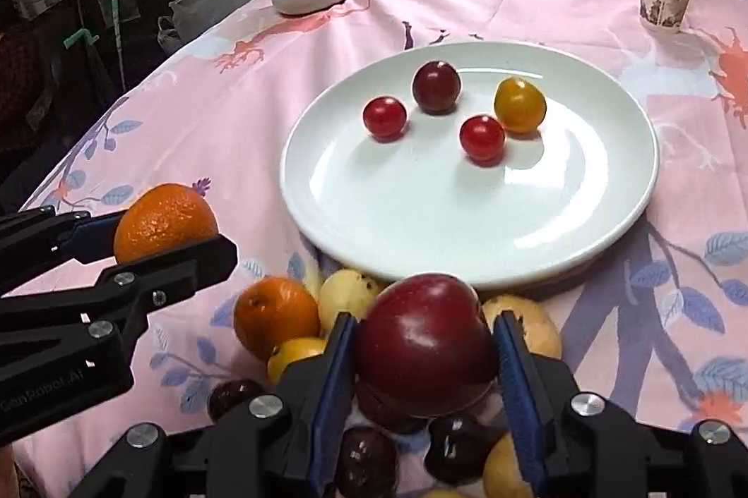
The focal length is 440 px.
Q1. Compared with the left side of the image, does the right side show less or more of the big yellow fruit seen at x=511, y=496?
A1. More

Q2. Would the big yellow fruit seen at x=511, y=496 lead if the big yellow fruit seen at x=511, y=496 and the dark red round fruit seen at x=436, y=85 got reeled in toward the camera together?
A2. Yes

